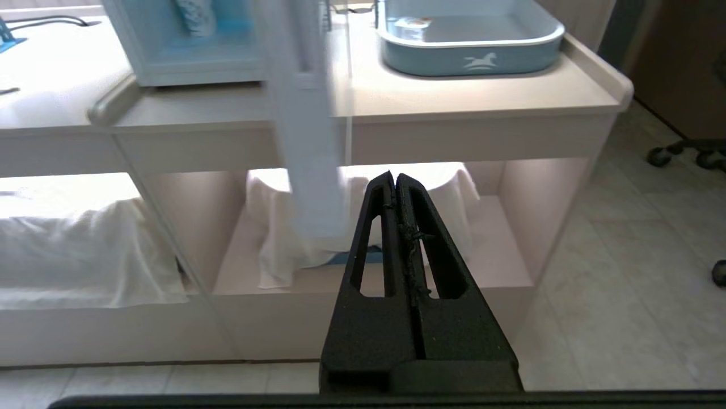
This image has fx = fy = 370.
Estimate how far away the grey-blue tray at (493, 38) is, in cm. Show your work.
Real span: about 33.0 cm
Edge pixels: (378, 38), (562, 38)
Apparent span = 562 - 378 = 184 px
Distance = focal length * real span / apparent span = 370 * 33.0 / 184 = 66.4 cm
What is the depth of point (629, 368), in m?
1.162
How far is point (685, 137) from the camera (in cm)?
199.6
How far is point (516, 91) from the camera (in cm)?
61.7
